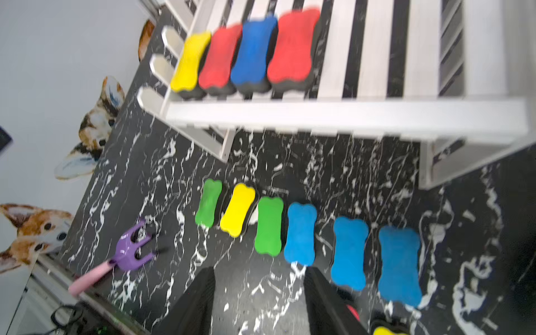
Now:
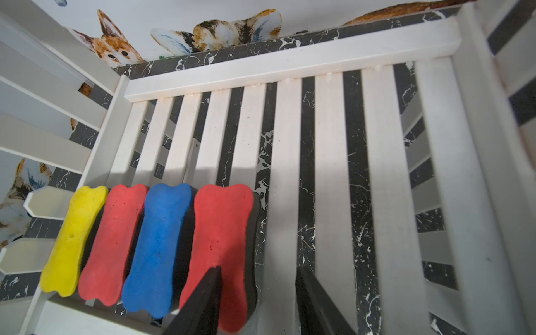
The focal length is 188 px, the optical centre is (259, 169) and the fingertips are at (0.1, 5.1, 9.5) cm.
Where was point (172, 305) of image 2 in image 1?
[265, 73]
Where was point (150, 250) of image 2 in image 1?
[248, 51]
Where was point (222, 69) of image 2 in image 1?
out of view
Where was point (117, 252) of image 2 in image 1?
[224, 59]
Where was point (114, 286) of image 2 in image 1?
[224, 74]
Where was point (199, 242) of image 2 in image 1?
[281, 40]
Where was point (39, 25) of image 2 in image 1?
out of view
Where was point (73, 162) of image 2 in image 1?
[186, 19]
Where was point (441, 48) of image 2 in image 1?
out of view
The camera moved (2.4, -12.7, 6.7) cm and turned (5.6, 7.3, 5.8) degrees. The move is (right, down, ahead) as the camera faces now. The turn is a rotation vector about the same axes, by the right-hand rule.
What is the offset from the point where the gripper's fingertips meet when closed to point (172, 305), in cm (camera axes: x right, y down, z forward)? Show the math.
In image 1: (265, 73)
Lens distortion: small, but non-square pixels can throw off triangulation
Estimated depth: about 10.0 cm
Right of the camera: about -4.6 cm
Down from the camera: about 6.8 cm
From the fingertips = (right, down, depth) - fingertips = (-4.6, 6.8, 10.0) - (0.1, 5.1, 9.5) = (-4.7, 1.7, 0.5) cm
Between the fingers? maybe
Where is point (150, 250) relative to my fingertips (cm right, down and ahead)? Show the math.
In image 1: (248, 51)
Lens distortion: small, but non-square pixels can throw off triangulation
Estimated depth: about 11.2 cm
Right of the camera: about -6.5 cm
Down from the camera: about 4.5 cm
From the fingertips = (right, down, depth) - fingertips = (-6.5, 4.5, 11.2) - (0.1, 5.1, 9.5) = (-6.6, -0.6, 1.7) cm
Between the fingers? no
